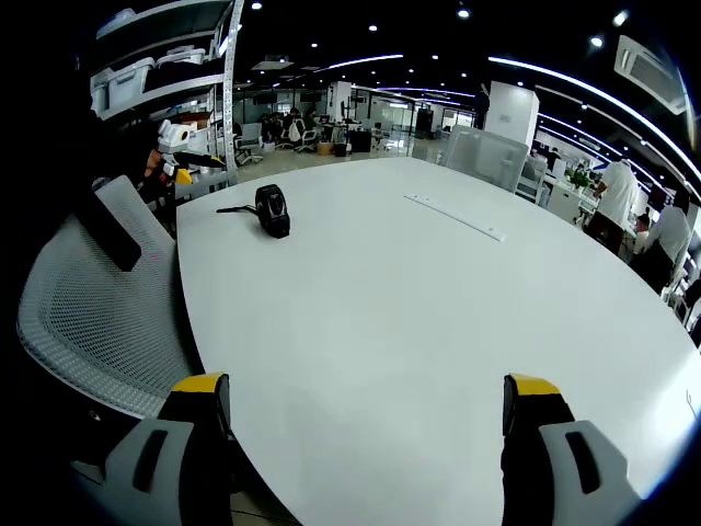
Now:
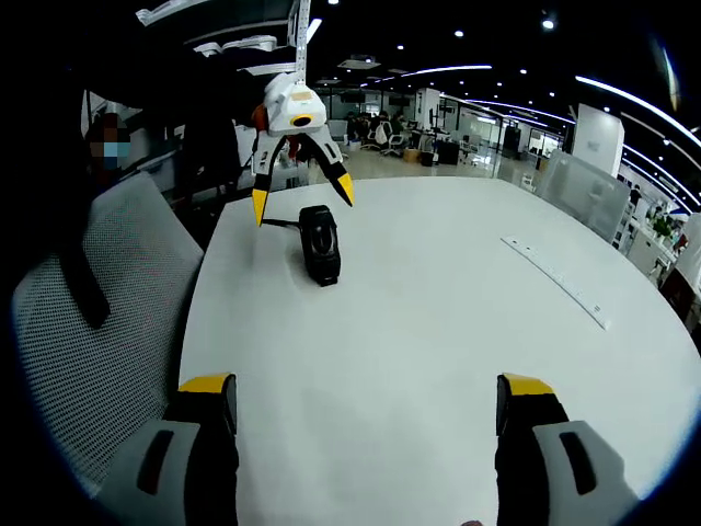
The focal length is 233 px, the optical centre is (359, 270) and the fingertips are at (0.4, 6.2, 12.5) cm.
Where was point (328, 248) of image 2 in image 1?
[280, 210]
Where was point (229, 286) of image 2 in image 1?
[207, 252]
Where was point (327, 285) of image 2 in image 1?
[282, 237]
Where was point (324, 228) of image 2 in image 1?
[278, 195]
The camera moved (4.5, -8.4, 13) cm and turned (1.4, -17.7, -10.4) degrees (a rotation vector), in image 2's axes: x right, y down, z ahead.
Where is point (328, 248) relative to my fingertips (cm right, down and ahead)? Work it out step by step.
In image 1: (280, 210)
Lens distortion: too large to triangulate
Estimated depth: about 29.6 cm
Right of the camera = (x - centre x) * depth / focal length = (328 - 359) * 29.6 / 233 = -3.9 cm
Down from the camera = (y - centre y) * depth / focal length = (248 - 270) * 29.6 / 233 = -2.8 cm
Offset = (right, down, depth) - fingertips = (-3.9, -2.8, 29.6) - (0.4, 6.2, 12.5) = (-4.3, -9.0, 17.1) cm
Between the fingers? no
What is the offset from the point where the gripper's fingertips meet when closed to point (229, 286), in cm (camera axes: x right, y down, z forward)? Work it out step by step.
In image 1: (207, 252)
Lens distortion: too large to triangulate
Estimated depth: about 30.3 cm
Right of the camera: about -19.1 cm
Down from the camera: about 2.3 cm
Offset = (right, down, depth) - fingertips = (-19.1, 2.3, 30.3) - (0.4, 6.2, 12.5) = (-19.5, -3.9, 17.8) cm
Between the fingers? no
